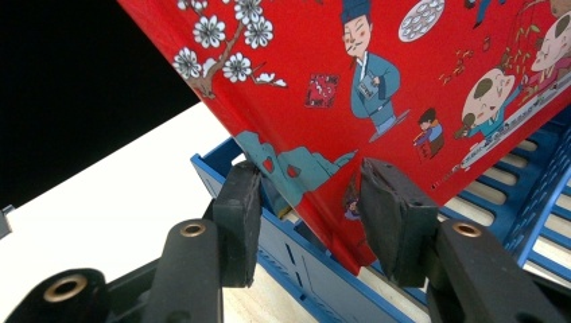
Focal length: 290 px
distance from the surface at x=323, y=31 to the surface at x=111, y=203 is roughly 30.2 cm
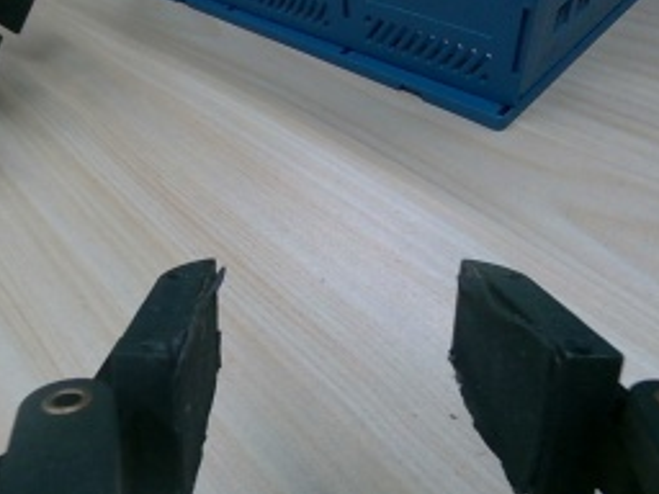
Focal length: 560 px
distance from the surface at x=111, y=14 to the surface at x=559, y=443 is roughly 34.3 cm
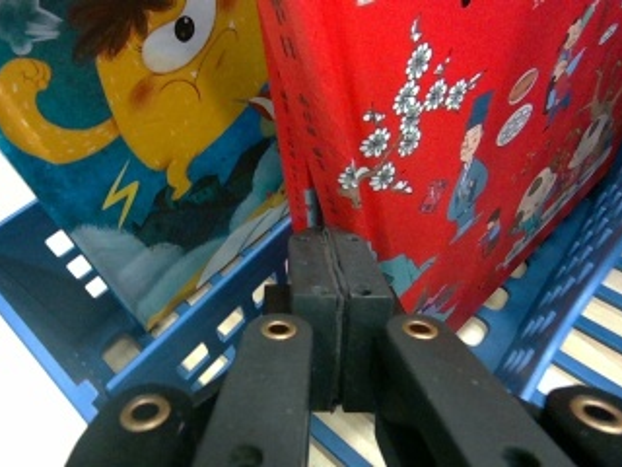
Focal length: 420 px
distance from the surface at x=467, y=203 to the surface at x=399, y=199 is roughly 4.5 cm
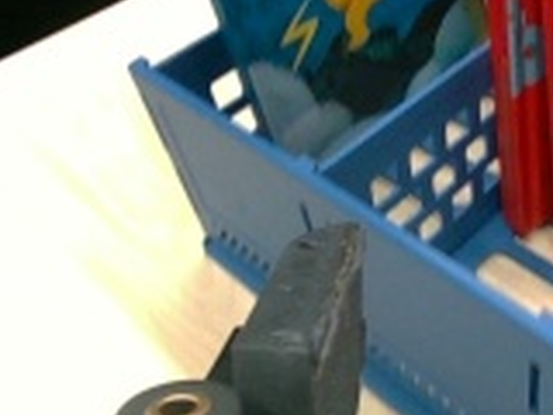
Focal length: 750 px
distance from the surface at x=257, y=281 to the surface at x=25, y=126 is roughly 17.8 cm
